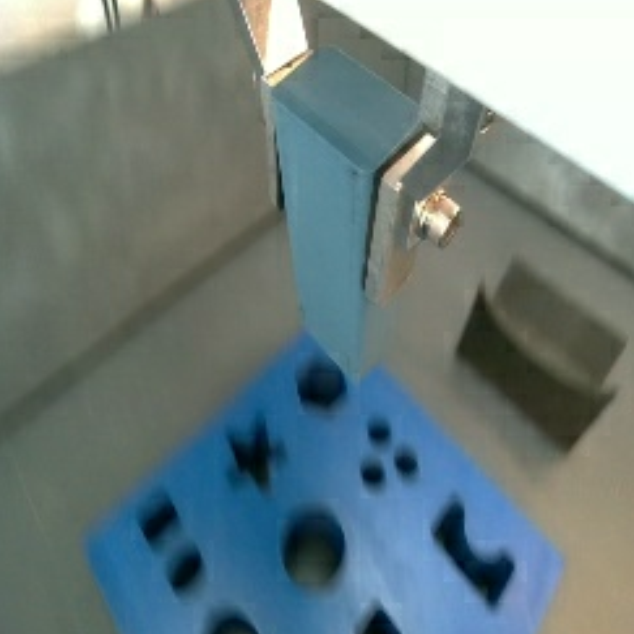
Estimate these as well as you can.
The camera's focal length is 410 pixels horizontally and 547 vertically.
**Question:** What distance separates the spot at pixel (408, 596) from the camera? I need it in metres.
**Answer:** Approximately 0.260 m

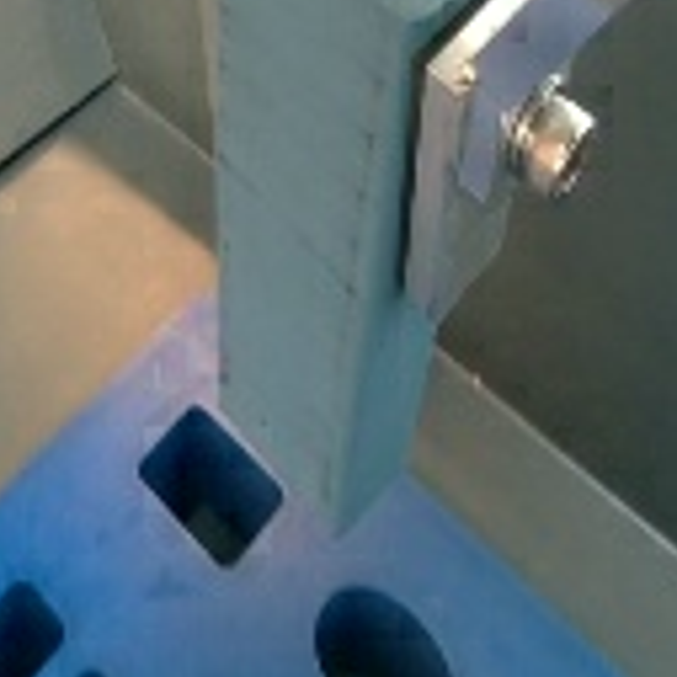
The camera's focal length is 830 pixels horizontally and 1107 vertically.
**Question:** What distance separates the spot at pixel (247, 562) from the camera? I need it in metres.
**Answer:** Approximately 0.258 m

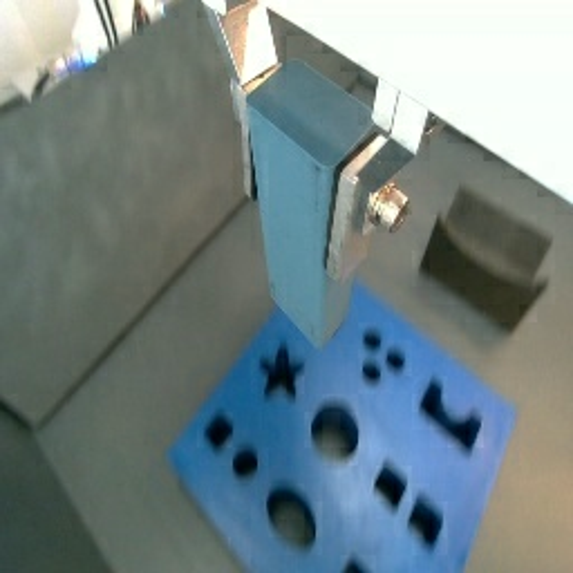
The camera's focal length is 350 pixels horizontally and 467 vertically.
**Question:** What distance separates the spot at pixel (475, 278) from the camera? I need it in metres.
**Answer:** Approximately 0.403 m

